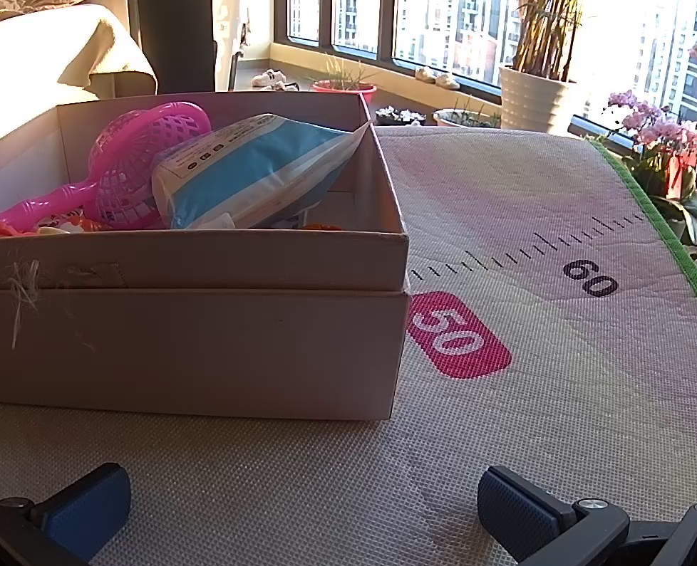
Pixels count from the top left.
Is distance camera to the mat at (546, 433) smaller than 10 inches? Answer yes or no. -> Yes
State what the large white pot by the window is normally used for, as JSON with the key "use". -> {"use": "holding a growing plant"}
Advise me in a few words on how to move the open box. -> Keep it level so nothing spills.
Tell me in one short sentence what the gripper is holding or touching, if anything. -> The gripper isn't holding anything.
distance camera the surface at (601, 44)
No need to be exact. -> I'd estimate 71 inches.
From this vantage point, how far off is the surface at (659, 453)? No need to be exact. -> Its depth is about 6 inches.
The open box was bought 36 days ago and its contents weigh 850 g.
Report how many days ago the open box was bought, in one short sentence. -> The open box was bought 36 days ago.
